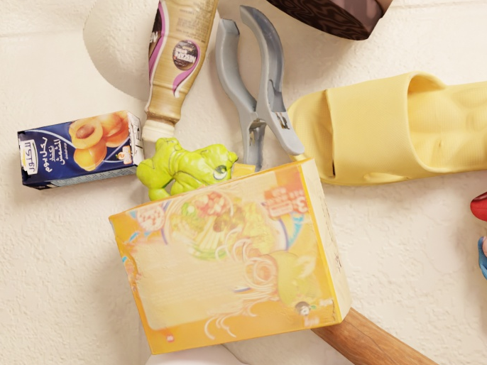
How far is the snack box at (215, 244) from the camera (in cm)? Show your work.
Edges: (132, 291), (335, 236)
Actual size ≈ 20.0 cm
Apparent size = √((335 - 132)² + (291 - 236)²) = 210 px
Focal length ≈ 650 px
Distance from the camera = focal length × actual size / apparent size = 650 × 20.0 / 210 = 61.9 cm
